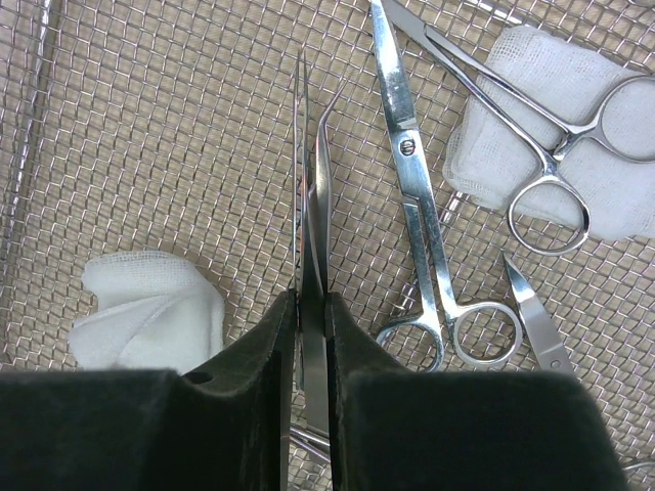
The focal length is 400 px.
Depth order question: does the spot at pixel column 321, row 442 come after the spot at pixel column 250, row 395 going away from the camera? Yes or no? Yes
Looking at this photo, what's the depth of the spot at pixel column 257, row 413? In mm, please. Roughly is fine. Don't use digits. Sixty-five millimetres
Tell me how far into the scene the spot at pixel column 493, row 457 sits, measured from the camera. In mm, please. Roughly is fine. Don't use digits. Twenty-eight millimetres
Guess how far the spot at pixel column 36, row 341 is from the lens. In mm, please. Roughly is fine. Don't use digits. One hundred seventy-two millimetres
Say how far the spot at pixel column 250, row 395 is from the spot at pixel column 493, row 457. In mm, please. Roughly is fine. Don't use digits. Forty millimetres
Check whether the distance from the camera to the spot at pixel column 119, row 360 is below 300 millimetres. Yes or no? Yes
